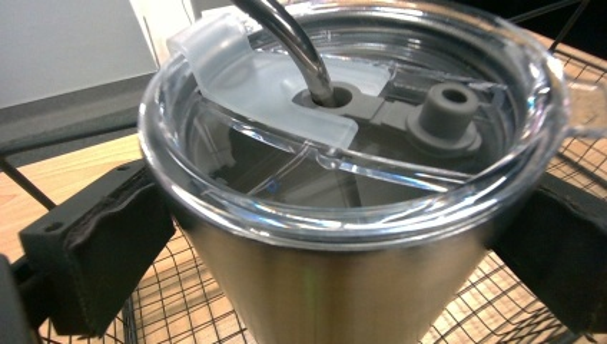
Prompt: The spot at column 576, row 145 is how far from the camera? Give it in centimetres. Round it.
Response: 29 cm

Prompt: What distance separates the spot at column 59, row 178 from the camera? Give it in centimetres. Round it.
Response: 29 cm

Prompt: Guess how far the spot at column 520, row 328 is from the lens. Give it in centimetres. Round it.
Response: 19 cm

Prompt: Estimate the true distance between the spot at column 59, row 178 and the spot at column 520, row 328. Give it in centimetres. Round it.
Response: 38 cm

